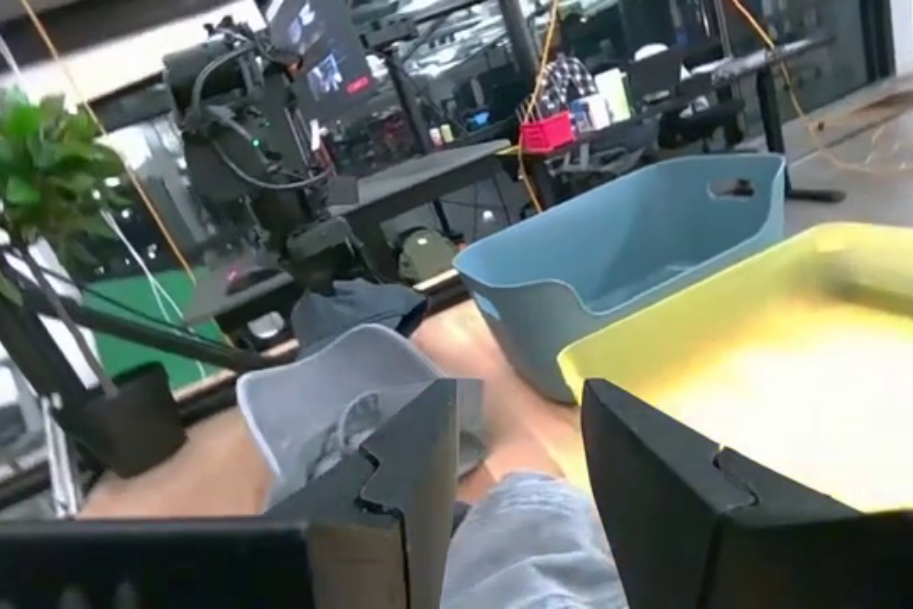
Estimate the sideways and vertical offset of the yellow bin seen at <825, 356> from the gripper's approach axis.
Shift 0.237 m right and 0.113 m down.
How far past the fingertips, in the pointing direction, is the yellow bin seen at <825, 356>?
0.252 m more.
